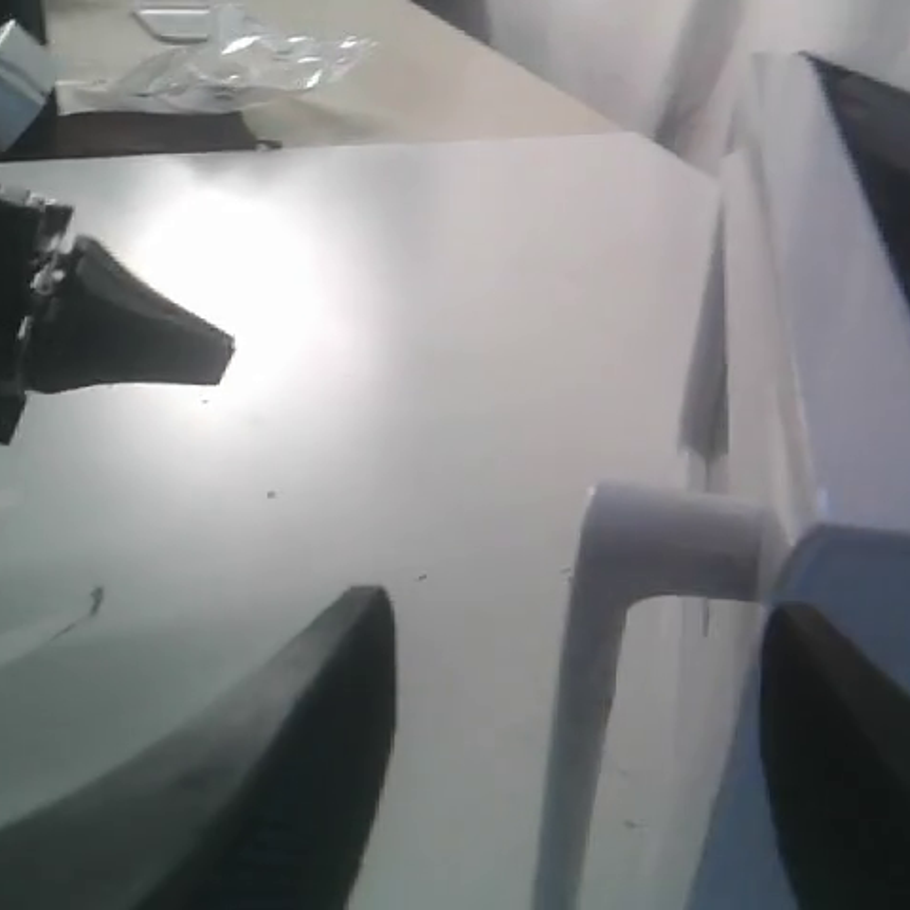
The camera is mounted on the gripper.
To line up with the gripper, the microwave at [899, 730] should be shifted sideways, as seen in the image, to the left.
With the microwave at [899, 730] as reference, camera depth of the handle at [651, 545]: farther.
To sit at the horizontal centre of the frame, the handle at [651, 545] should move left.
